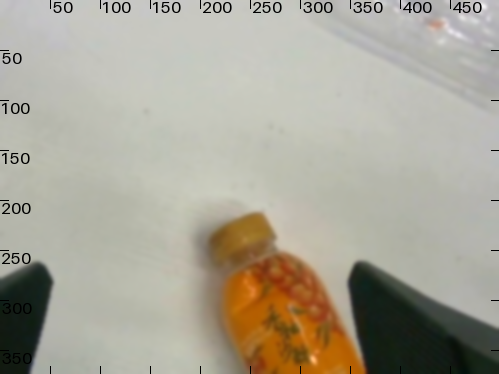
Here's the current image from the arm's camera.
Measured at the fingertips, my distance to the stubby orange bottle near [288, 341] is 133 millimeters.
